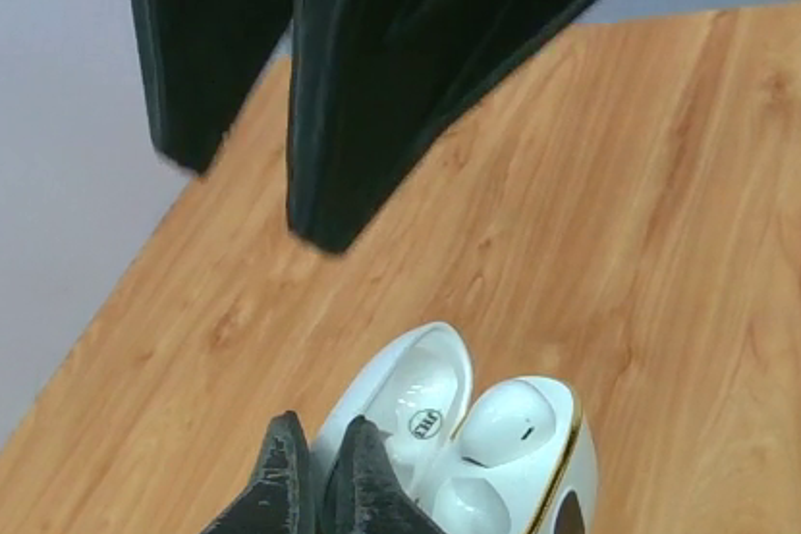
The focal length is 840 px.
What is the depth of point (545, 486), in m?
0.14
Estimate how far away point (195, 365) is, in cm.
63.5
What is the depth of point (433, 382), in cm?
16.0
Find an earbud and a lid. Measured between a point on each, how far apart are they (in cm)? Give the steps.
Earbud: at (508, 427), depth ~ 15.0 cm
Lid: at (406, 394), depth ~ 15.6 cm
Difference across the image ~ 1.9 cm
Depth difference = 15.6 - 15.0 = 0.6 cm
Total distance = sqrt(difference across the image**2 + depth difference**2) = sqrt(1.9**2 + 0.6**2) = 2.0 cm
